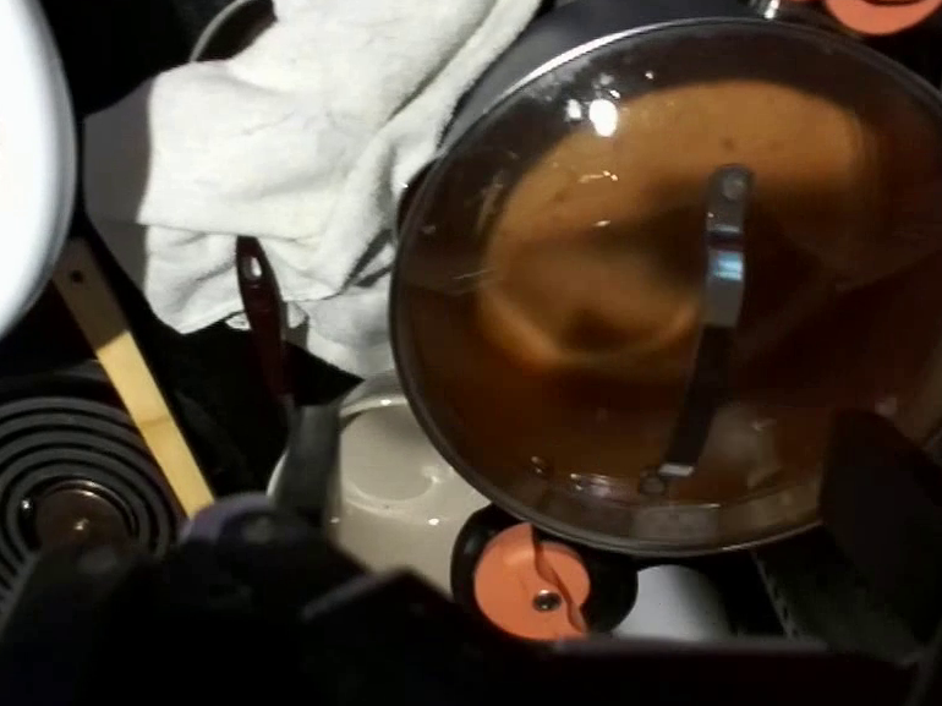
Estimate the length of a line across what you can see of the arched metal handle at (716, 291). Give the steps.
Real size ≈ 11.3 cm
Opposite edges: (676, 478), (744, 168)
Size in pixels = √((744 - 676)² + (478 - 168)²) = 317 px
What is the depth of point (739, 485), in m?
0.411
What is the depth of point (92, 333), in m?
0.499
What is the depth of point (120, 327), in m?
0.497
